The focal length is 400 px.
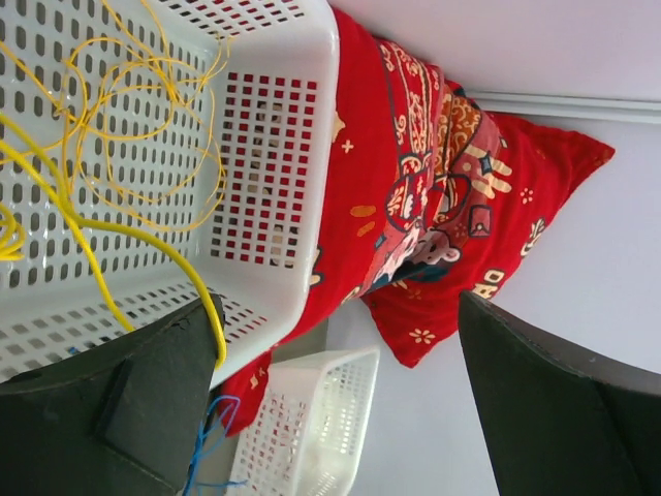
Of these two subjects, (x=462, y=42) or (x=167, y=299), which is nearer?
(x=167, y=299)

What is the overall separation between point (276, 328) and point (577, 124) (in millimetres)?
605

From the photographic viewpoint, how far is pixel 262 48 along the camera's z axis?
0.331 metres

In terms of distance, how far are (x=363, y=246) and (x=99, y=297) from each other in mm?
243

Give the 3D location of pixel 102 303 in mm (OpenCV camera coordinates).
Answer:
(-153, 36, 263)

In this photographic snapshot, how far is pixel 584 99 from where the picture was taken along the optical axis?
61.9 centimetres

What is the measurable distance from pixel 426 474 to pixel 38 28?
37.68 inches

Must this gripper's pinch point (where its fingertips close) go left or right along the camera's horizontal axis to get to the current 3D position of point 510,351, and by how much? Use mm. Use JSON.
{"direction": "right", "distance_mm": 43}

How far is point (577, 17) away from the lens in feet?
1.073

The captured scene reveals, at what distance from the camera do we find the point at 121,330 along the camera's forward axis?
9.71 inches

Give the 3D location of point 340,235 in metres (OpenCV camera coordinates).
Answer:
(0.004, -0.013, 0.398)

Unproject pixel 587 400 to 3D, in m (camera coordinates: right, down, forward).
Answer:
(0.044, 0.026, 0.070)

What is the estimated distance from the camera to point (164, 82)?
0.292 metres

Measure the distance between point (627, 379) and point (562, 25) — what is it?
38.3 centimetres

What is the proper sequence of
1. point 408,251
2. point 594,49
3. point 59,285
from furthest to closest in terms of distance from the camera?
point 408,251
point 594,49
point 59,285

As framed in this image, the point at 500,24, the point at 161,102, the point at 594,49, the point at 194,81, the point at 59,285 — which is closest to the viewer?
the point at 59,285

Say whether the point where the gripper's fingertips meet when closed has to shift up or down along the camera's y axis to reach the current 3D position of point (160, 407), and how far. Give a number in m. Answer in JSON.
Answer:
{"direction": "down", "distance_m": 0.020}

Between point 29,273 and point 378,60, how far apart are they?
1.082ft

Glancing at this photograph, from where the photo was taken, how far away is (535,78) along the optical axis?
1.768 feet

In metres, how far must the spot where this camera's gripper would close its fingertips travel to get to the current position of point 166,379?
0.066

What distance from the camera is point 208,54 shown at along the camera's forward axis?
33.1 centimetres

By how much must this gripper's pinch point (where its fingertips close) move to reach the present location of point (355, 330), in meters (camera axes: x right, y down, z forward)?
(0.039, 0.144, 0.661)

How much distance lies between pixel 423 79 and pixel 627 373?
0.452m

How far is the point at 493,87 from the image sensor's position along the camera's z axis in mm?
624

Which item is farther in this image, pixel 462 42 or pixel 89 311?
pixel 462 42

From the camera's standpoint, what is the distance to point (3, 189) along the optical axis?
208mm
